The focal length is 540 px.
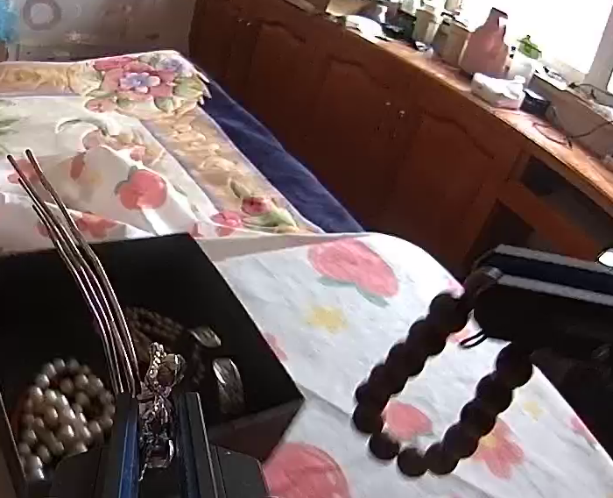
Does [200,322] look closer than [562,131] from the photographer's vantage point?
Yes

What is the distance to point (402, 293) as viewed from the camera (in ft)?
1.435

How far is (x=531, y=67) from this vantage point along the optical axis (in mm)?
1535

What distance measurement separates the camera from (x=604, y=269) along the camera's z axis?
0.153m

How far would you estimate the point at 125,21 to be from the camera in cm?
194.5

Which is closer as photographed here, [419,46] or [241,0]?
[419,46]

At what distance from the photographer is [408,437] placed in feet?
1.035

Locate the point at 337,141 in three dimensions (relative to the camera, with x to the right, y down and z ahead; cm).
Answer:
(10.9, -34.2, 172.2)

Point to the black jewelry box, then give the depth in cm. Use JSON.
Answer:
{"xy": [21, 310], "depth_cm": 25.1}

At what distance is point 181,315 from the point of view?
0.993 ft

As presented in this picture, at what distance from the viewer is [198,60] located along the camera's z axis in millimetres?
2199

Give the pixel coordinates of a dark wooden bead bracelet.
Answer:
(440, 390)

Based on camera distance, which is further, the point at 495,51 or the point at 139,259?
the point at 495,51

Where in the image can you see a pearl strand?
[64, 408]

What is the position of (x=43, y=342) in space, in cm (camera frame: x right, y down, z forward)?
(-14.0, 5.1, 26.2)

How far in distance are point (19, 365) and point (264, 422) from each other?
134 mm

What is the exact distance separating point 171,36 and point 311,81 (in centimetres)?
78.1

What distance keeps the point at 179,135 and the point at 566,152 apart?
3.188ft

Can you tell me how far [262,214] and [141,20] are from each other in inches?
56.81

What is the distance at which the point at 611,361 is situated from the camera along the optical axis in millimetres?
127
